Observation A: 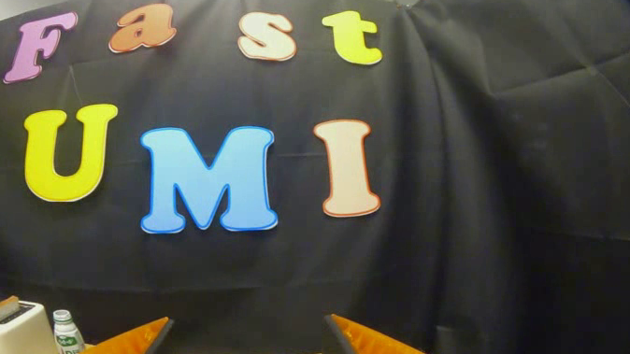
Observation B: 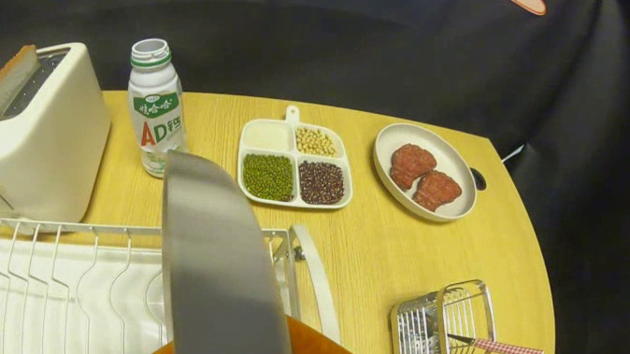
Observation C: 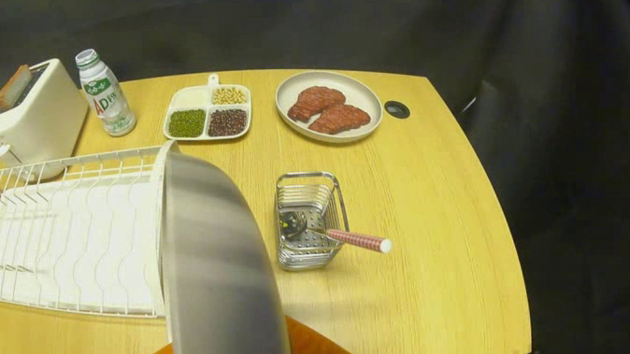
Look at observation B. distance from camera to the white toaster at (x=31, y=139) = 6.9 inches
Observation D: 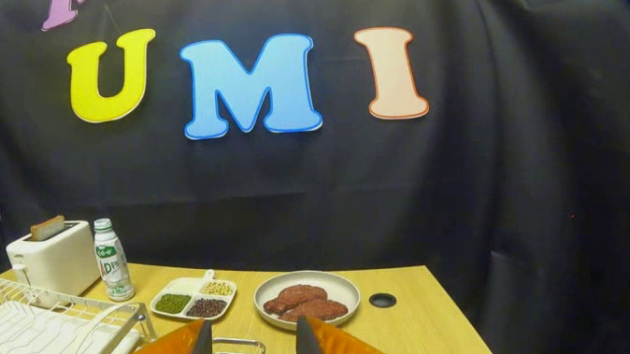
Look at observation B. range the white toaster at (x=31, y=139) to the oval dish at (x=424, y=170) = 20.9 inches
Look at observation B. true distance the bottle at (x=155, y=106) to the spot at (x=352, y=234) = 11.7 inches
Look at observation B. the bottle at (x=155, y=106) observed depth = 10.5 inches
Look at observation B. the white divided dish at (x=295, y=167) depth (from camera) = 16.4 inches
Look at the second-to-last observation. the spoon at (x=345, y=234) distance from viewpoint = 11.7 inches
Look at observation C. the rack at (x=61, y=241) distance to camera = 13.1 inches
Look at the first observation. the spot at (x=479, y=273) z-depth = 29.2 inches
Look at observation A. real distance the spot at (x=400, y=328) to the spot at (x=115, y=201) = 36.8 inches
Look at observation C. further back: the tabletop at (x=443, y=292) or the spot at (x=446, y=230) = The spot at (x=446, y=230)
